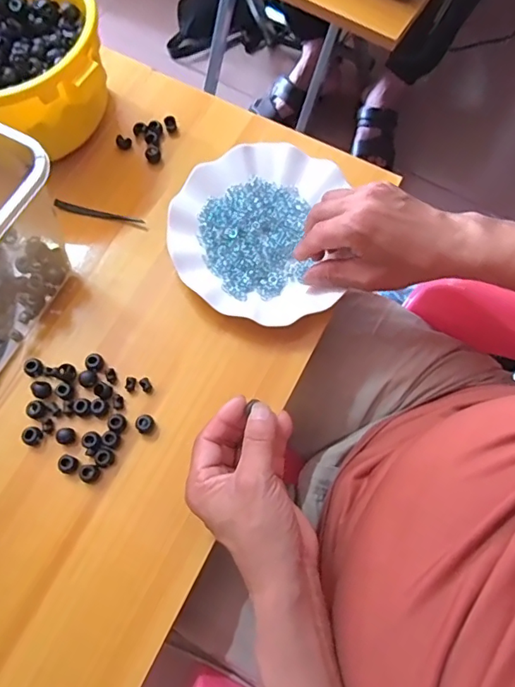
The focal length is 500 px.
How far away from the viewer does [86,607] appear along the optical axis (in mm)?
365

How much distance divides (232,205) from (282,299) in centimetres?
10.7

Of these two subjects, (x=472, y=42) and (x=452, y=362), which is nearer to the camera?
(x=452, y=362)

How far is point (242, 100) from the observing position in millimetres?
1219

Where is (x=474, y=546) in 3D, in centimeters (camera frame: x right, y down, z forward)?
(12.8, 12.0, 28.6)

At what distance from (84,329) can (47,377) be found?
0.178 ft

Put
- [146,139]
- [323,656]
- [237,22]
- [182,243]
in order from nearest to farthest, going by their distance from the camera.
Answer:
[323,656] → [182,243] → [146,139] → [237,22]

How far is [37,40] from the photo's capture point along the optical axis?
19.03 inches

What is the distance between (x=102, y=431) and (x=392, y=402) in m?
0.276

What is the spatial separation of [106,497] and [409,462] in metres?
0.240

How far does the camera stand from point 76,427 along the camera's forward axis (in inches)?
16.39

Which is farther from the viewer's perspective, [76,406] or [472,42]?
[472,42]

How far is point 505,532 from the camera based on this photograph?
0.922 ft

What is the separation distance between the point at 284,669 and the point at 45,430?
0.260 meters

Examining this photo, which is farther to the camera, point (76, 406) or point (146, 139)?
point (146, 139)

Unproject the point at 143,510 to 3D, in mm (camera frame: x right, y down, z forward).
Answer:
(-93, 136, 397)

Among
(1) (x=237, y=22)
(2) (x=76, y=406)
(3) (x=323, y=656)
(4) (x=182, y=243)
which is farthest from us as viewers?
(1) (x=237, y=22)

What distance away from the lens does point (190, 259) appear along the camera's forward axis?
18.05 inches

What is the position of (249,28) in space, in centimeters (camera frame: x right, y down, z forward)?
(-2.0, -75.9, 123.9)

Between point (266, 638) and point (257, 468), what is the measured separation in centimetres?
10.7

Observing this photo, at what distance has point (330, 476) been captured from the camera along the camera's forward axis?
474 mm

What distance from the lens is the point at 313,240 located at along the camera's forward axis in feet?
1.382

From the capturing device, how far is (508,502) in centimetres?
29.2
